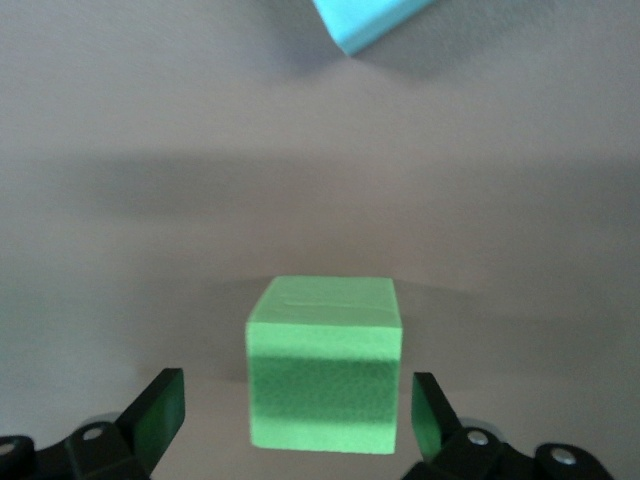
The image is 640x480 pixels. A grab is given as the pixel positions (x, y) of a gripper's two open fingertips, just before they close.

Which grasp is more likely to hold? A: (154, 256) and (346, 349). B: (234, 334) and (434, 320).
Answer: B

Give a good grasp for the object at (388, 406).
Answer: [[241, 339], [422, 349]]

